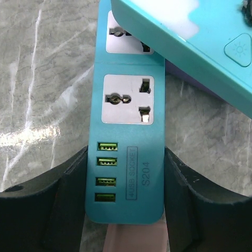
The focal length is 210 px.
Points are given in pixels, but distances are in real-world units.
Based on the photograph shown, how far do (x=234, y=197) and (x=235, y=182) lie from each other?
14.7 cm

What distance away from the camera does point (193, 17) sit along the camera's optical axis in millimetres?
95

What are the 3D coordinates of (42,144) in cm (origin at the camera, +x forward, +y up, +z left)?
(15.3, -1.3, 6.1)

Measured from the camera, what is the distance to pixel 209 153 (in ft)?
0.613

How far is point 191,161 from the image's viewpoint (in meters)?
0.181

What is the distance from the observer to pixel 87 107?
0.543 ft

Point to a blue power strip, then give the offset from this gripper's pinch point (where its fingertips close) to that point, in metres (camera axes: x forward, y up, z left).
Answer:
(129, 121), offset (-0.019, 0.021, -0.001)

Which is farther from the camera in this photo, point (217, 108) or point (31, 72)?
point (217, 108)

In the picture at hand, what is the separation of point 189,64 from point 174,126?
82 millimetres

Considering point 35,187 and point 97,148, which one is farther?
point 97,148

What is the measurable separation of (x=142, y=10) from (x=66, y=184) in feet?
0.287

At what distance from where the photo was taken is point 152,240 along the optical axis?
137mm

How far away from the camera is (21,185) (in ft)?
0.269

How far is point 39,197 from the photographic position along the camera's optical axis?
0.067 meters

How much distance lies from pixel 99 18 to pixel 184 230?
0.460 ft

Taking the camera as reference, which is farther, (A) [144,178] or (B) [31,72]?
(B) [31,72]

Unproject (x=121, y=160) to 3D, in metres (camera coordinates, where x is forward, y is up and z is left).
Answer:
(0.126, -0.021, 0.003)

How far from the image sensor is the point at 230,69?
0.310 feet
